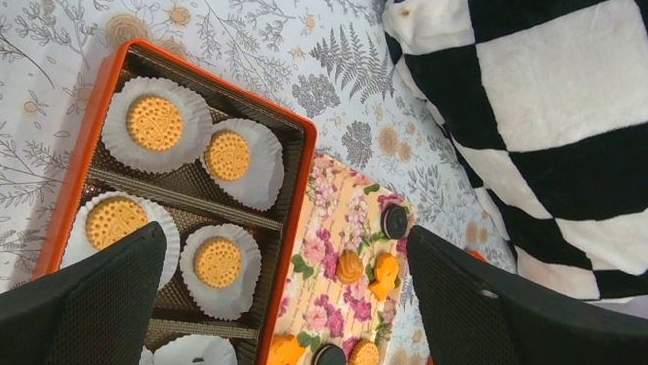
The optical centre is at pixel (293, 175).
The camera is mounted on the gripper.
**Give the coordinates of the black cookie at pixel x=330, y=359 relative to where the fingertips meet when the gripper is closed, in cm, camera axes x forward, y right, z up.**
(34.6, 4.5, -19.5)

